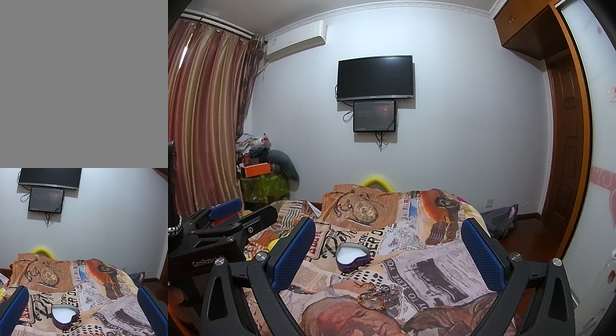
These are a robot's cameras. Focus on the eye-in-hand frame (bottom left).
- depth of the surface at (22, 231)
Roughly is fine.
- About 57 inches from the camera.
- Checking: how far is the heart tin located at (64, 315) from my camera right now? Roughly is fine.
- 16 inches from the camera.
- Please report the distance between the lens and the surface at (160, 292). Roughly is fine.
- 73 inches or so.
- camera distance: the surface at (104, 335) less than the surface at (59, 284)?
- Yes
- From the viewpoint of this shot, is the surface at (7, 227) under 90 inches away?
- Yes
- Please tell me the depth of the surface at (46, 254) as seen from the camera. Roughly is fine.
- The surface at (46, 254) sits about 62 inches away.
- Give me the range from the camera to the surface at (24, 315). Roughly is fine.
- Roughly 15 inches from the viewpoint.
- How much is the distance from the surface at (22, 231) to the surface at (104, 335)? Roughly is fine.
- Straight line: 58 inches.
